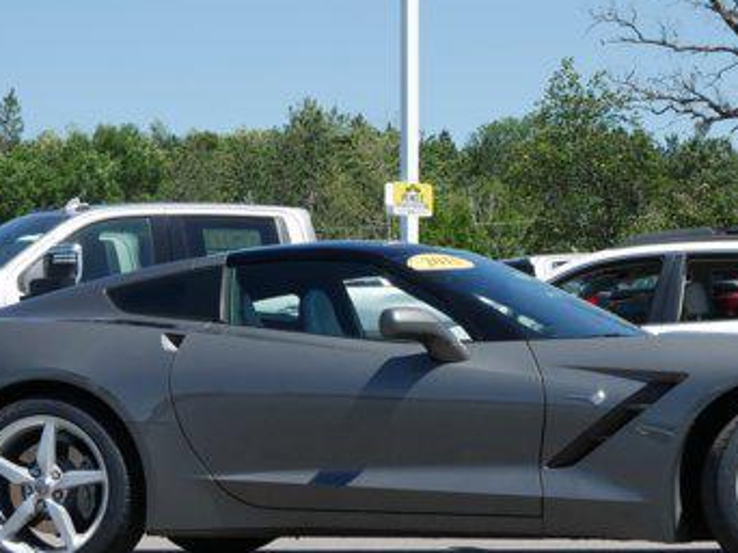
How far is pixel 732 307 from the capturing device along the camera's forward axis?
461 inches

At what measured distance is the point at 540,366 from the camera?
24.6 ft

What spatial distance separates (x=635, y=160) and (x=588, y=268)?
58.9 metres

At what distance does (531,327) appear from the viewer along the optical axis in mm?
7700

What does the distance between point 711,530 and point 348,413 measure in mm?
1458

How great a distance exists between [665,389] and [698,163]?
6537 centimetres

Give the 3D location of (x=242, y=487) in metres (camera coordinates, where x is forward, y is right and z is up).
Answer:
(7.78, -0.49, -0.82)

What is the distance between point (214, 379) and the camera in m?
7.90

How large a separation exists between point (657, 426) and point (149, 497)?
2.05 metres

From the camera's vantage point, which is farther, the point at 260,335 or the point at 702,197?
the point at 702,197

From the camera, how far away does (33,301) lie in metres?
8.48

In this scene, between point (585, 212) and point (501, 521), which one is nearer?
point (501, 521)

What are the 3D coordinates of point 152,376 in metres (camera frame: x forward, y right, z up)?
(7.97, -0.86, -0.40)

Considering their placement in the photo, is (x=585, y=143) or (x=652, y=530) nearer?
(x=652, y=530)

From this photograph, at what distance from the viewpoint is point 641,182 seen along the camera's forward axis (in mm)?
70168

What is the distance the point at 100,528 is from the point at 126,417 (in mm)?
444

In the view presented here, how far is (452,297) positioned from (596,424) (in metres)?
0.86

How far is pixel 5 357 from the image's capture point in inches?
322

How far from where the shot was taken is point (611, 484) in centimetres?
727

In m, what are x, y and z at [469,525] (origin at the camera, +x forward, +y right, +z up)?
(7.47, 0.38, -0.94)

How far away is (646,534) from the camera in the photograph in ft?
23.7
